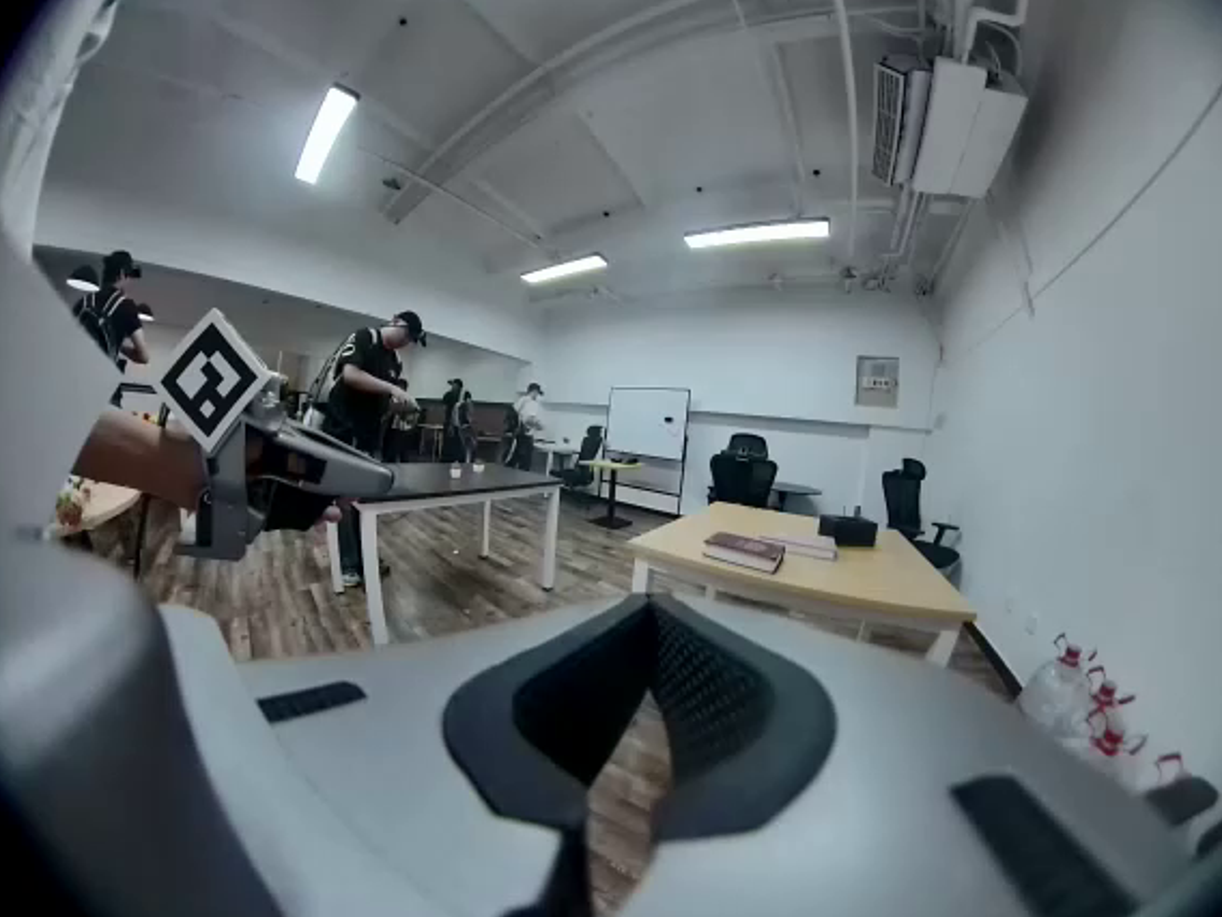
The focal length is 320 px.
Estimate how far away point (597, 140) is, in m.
2.151
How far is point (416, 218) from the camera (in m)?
3.027
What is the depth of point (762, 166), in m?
2.158
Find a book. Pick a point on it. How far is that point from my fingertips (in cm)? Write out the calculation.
Where the fingertips would meet: pixel (632, 592), depth ≈ 10.7 cm
Book: pixel (758, 554), depth ≈ 86.3 cm
Ahead = object depth - fingertip depth = 86.3 - 10.7 = 75.6 cm
Right of the fingertips ≈ 30.5 cm
Down from the fingertips ≈ 27.1 cm
Distance = √(ahead² + right² + down²) = √(75.6² + 30.5² + 27.1²) = 85.9 cm
